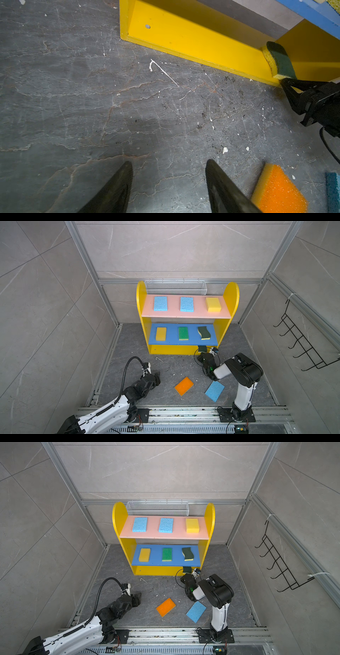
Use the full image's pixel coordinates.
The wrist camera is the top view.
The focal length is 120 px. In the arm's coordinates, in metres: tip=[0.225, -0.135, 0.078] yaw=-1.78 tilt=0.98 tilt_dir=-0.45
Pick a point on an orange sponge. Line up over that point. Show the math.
Orange sponge: at (277, 189)
Going straight down, the gripper lands at: (151, 168)
Error right in the image ≈ 0.192 m
Error up in the image ≈ -0.029 m
Image right, in the arm's axes = (cos(yaw), sin(yaw)) = (cos(-1.78), sin(-1.78)) = (-0.208, -0.978)
Image up, in the arm's axes = (-sin(yaw), cos(yaw)) = (0.978, -0.208)
Move = error right × image right + error up × image up = 0.192 × (-0.208, -0.978) + (-0.029) × (0.978, -0.208) = (-0.068, -0.182) m
Goal = tip + move = (0.225, -0.135) + (-0.068, -0.182) = (0.157, -0.317) m
Distance to move = √((-0.068)² + (-0.182)²) = 0.194 m
Lined up already (within 0.02 m)? 0.194 ≥ 0.02, so no
